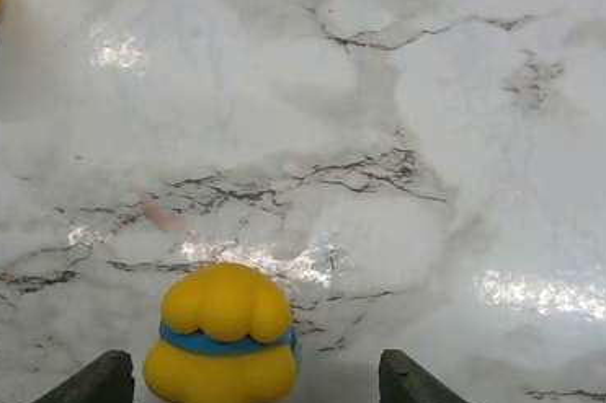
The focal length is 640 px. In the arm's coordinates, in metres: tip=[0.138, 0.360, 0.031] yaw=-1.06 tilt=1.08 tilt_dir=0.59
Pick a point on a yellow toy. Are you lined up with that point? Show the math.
Yellow toy: at (227, 354)
Going straight down, the gripper lands at: (254, 370)
Error right in the image: about 0.001 m
Error up in the image: about 0.000 m
Image right, in the arm's axes = (cos(yaw), sin(yaw)) = (cos(-1.06), sin(-1.06)) = (0.489, -0.872)
Image up, in the arm's axes = (-sin(yaw), cos(yaw)) = (0.872, 0.489)
Move = error right * image right + error up * image up = 0.001 * (0.489, -0.872) + 0.000 * (0.872, 0.489) = (0.000, -0.001) m
New position = tip + move = (0.138, 0.360) + (0.000, -0.001) = (0.138, 0.359) m
Distance to move = sqrt(0.000^2 + (-0.001)^2) = 0.001 m
Lined up (within 0.02 m)? 0.001 < 0.02, so yes
